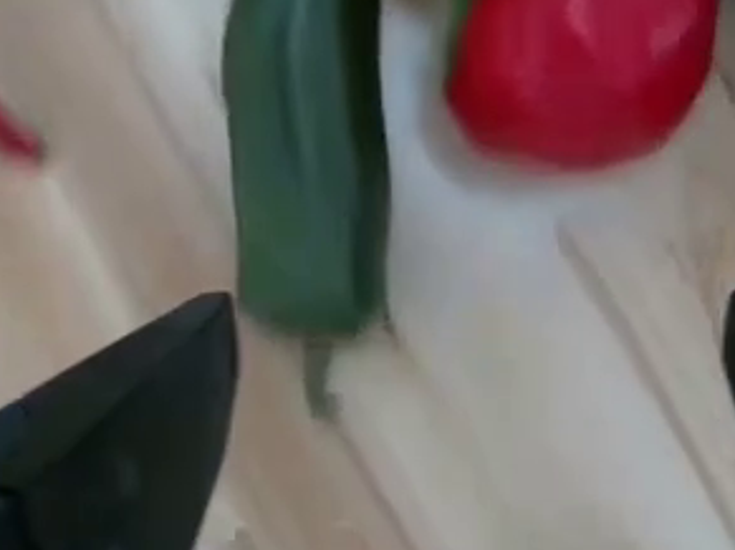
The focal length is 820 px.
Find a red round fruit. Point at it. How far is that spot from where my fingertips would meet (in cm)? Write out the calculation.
Where the fingertips would meet: pixel (490, 335), depth ≈ 10.9 cm
Red round fruit: pixel (579, 16), depth ≈ 17.1 cm
Forward = object depth − fingertip depth = 17.1 − 10.9 = 6.2 cm
Right of the fingertips ≈ 2.5 cm
Down from the fingertips ≈ -5.6 cm
Straight-line distance = √(forward² + right² + down²) = √(6.2² + 2.5² + (-5.6)²) = 8.7 cm
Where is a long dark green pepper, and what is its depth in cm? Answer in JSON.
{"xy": [301, 112], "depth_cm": 19.9}
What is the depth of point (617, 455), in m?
0.224
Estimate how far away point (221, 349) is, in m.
0.095
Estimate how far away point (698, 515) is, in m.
0.224
